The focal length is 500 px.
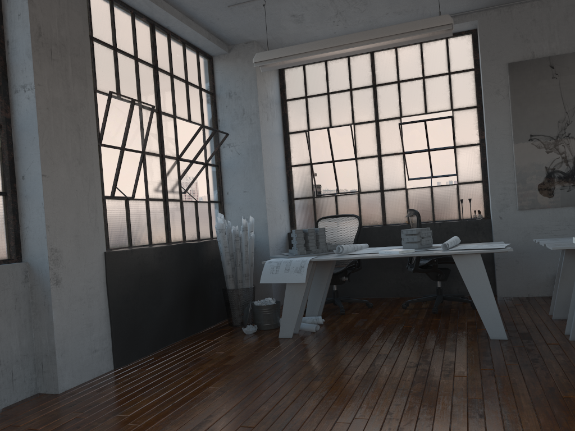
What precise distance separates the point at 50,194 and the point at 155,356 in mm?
1589

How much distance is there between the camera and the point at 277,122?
659 cm

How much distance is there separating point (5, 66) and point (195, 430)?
8.79ft

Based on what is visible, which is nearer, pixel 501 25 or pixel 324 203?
pixel 501 25

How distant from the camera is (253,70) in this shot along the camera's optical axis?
6.03m

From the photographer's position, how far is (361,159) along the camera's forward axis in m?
6.48

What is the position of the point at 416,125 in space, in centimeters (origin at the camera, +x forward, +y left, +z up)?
(596, -154, 125)

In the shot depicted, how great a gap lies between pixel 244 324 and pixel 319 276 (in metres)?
0.90

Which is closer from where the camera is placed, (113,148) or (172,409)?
(172,409)

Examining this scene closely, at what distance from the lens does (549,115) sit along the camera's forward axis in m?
5.43

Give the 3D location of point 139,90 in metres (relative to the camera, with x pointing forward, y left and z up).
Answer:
(4.76, 1.42, 1.33)

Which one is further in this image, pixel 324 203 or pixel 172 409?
pixel 324 203

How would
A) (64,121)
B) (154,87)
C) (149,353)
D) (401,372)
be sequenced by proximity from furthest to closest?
(154,87) → (149,353) → (64,121) → (401,372)

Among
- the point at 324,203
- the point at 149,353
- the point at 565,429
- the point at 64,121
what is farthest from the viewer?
the point at 324,203

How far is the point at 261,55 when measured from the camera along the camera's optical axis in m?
4.86

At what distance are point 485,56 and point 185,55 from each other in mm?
3394

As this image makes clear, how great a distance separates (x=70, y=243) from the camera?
3479 mm

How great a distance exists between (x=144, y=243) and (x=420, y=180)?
91.1 ft

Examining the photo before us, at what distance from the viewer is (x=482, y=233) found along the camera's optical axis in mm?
5870

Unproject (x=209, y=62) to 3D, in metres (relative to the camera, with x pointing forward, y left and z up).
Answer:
(6.18, 0.97, 2.07)

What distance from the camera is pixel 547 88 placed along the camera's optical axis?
17.8ft

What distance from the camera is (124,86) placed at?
15.0ft

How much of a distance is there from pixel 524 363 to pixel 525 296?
2.65 metres
